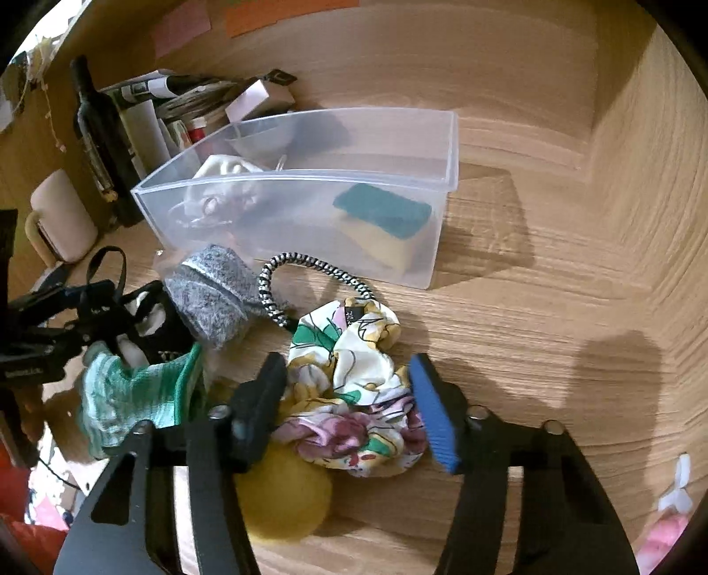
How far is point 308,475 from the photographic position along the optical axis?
8.2cm

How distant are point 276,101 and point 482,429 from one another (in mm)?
393

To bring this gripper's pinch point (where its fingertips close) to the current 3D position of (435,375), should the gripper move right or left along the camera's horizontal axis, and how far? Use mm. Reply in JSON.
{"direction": "right", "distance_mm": 32}

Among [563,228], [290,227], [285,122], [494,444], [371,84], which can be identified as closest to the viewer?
[494,444]

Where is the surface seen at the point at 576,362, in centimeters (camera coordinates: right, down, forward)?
(13.3, 4.0, 11.2)

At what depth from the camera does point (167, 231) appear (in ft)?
0.699

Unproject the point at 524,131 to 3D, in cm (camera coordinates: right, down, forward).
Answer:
(23.8, -21.7, 26.2)

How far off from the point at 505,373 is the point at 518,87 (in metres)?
0.346

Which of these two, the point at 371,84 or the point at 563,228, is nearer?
the point at 563,228

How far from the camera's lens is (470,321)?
0.143 m

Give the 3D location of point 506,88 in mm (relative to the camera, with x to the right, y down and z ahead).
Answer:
(203, -258, 228)

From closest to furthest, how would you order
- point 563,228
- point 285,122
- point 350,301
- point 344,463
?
point 344,463 < point 350,301 < point 563,228 < point 285,122

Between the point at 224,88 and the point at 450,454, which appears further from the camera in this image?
the point at 224,88

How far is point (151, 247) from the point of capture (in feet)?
0.815

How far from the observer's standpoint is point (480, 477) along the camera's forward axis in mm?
48

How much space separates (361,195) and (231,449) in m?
0.115

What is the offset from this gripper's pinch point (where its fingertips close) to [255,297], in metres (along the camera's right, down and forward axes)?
(-0.050, -0.034, 0.011)

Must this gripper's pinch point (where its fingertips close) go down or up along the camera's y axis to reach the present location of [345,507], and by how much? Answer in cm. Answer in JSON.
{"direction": "down", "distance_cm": 5.5}

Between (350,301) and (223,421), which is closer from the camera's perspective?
(223,421)

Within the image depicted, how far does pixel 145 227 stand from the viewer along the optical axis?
28.9 centimetres

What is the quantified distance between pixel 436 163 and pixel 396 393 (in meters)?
0.225

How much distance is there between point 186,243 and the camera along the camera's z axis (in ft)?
0.719

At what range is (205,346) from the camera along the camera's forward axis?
0.147 m

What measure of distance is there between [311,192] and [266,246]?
0.217 ft

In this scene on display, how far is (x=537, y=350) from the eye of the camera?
12.3 cm

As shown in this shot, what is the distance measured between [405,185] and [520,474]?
142 millimetres

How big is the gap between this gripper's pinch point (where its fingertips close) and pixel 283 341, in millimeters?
43
